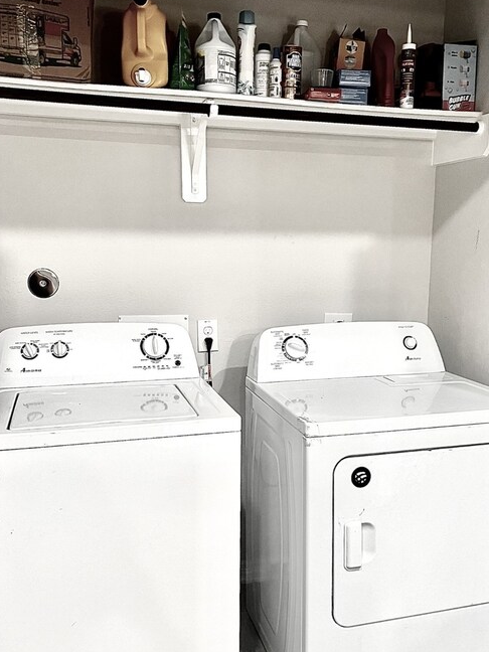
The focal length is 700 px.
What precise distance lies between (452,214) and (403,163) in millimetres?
271

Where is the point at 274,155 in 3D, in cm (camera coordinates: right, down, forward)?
(11, -61, 250)

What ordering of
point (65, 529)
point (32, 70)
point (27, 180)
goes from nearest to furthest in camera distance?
point (65, 529)
point (32, 70)
point (27, 180)

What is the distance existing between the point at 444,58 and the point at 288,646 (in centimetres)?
191

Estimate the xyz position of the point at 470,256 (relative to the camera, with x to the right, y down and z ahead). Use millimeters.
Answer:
(788, -244, 2421)

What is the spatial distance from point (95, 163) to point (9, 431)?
1.06m

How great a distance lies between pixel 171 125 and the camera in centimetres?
237

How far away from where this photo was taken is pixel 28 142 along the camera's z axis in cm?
227

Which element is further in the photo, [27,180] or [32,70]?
[27,180]

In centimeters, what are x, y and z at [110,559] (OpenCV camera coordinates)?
(-32, 56, 167)

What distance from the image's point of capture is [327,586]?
1791 millimetres

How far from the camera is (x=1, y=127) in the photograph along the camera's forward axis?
88.0 inches

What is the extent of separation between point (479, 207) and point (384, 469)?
106cm

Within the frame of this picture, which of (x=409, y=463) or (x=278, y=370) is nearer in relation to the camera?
(x=409, y=463)

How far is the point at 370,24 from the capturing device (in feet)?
8.27

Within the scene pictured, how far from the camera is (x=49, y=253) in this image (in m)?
2.33

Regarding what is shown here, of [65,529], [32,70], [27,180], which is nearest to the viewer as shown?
[65,529]

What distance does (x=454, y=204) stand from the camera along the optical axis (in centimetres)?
252

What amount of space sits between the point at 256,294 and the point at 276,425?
2.19 feet

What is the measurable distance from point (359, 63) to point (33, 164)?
1124mm

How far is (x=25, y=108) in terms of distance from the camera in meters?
2.09

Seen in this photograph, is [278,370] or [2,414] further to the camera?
[278,370]

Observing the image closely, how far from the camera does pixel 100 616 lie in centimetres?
169
